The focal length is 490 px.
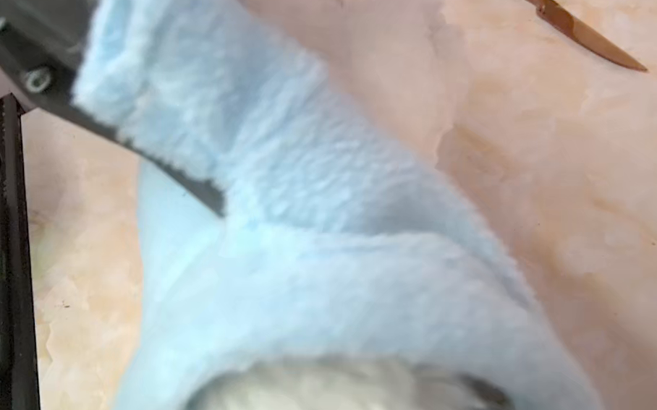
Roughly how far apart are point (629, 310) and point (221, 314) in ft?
0.854

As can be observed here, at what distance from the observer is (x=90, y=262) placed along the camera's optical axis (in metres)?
0.366

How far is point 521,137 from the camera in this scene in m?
0.370

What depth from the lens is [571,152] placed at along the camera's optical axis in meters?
0.352

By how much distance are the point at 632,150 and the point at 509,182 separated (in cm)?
8.0

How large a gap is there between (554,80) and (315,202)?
0.378 metres

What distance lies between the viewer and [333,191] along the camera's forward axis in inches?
3.37

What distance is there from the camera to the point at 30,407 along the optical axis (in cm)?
28.9

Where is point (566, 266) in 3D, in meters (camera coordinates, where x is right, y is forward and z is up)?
(0.135, 0.293, -0.034)

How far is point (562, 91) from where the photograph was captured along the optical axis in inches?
15.58

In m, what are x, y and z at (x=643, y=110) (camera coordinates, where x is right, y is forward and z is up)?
(0.218, 0.366, 0.061)

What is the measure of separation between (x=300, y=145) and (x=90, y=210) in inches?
15.15

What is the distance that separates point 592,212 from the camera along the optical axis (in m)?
0.315

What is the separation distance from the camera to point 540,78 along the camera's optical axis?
411mm

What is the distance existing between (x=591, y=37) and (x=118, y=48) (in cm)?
44.6

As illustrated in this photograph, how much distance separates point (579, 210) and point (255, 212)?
28.7 cm

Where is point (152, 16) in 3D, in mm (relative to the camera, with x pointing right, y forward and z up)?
(-28, 75, 27)

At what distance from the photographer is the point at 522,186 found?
33.9cm

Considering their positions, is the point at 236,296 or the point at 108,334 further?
the point at 108,334
